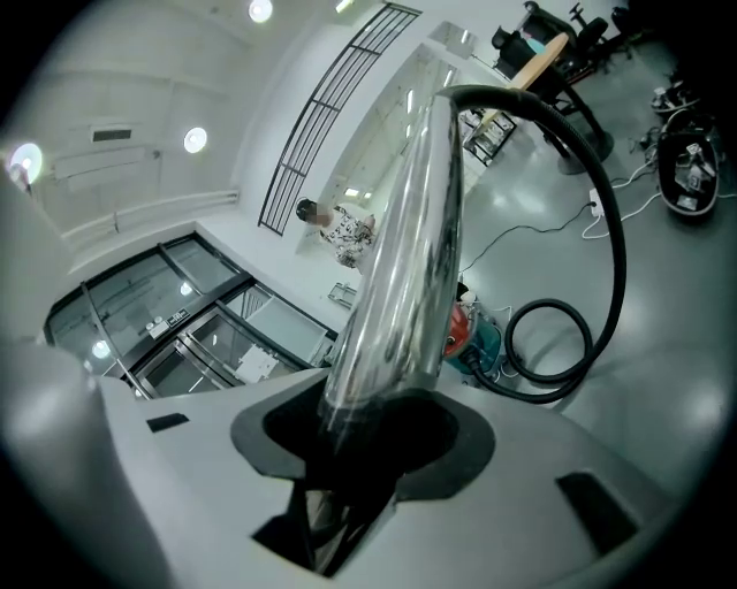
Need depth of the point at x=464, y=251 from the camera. 1.83 m.
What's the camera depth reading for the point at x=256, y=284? 3.24 m.
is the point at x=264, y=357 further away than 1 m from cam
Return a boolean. True
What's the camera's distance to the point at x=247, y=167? 3.35 m.
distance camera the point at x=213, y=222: 3.12 m.
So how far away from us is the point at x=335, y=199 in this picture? 4.24 m.
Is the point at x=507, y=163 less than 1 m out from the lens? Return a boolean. False
